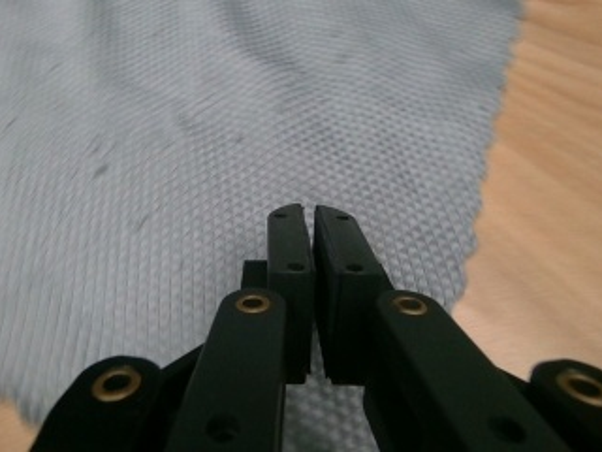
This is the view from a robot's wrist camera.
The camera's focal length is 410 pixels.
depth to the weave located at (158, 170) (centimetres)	11.2
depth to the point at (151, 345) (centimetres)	8.9
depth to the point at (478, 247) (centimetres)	11.7
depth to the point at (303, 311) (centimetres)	7.4
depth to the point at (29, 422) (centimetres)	9.7
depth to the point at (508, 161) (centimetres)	13.0
